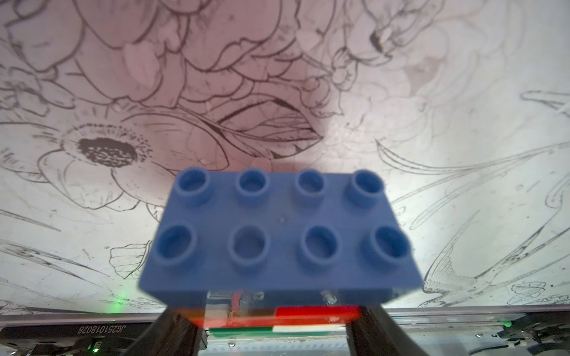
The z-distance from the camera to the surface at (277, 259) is 4.8 centimeters.
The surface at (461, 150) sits 9.5 centimeters from the camera.
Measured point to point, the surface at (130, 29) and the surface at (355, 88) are 7.8 centimeters apart.
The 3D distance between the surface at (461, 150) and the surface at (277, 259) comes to 10.5 centimeters.
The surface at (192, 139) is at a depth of 8.6 centimeters.
